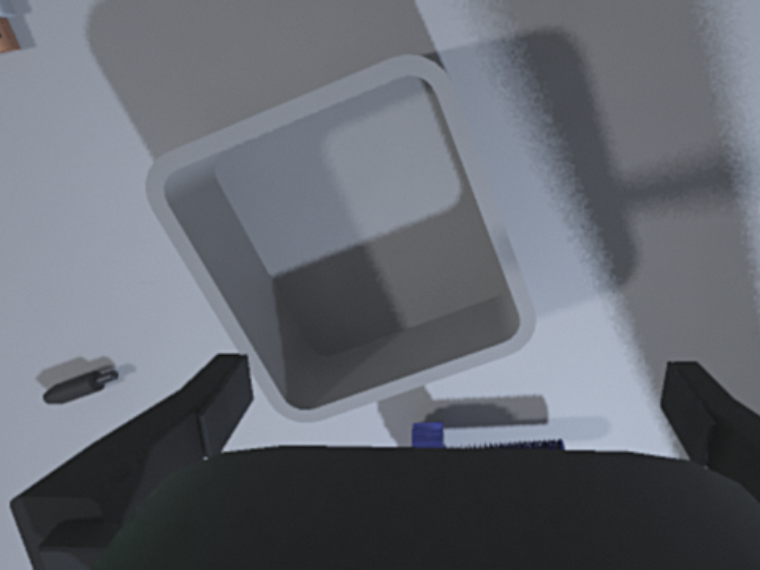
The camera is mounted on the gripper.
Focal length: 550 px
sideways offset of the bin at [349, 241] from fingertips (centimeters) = left by 5.1
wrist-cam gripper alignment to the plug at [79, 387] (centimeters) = left by 18.7 and down by 7.0
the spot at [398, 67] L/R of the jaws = left
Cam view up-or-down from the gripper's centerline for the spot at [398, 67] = up
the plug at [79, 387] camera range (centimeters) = 27.2
